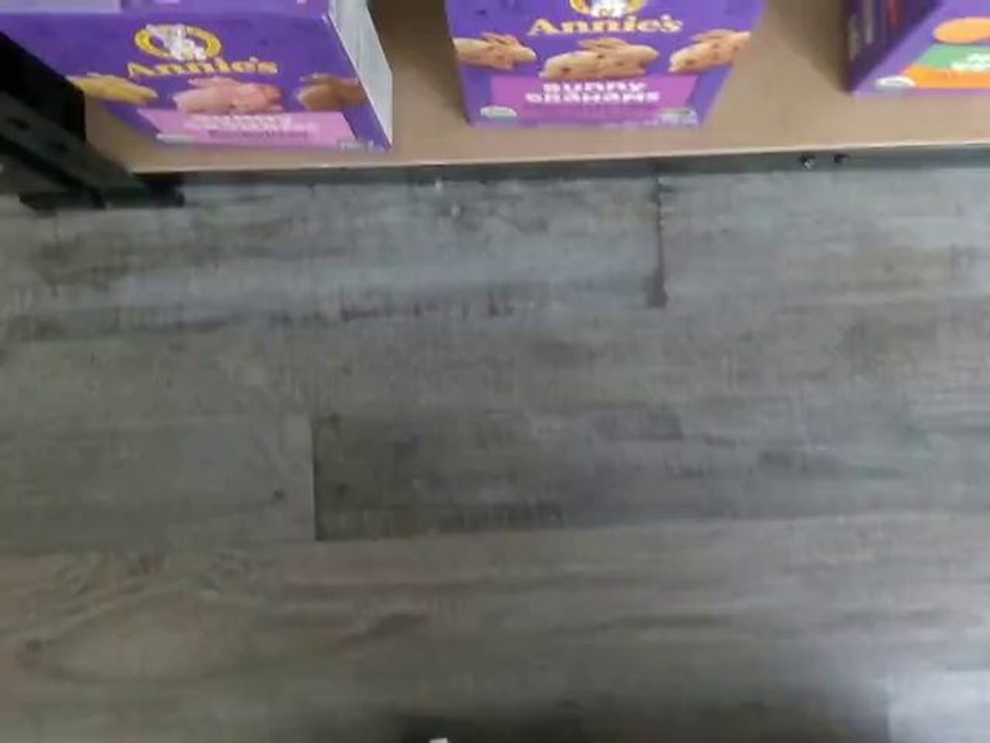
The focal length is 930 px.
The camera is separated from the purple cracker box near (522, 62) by 0.46 meters.
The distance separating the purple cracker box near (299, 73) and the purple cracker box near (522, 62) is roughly 0.11 meters.
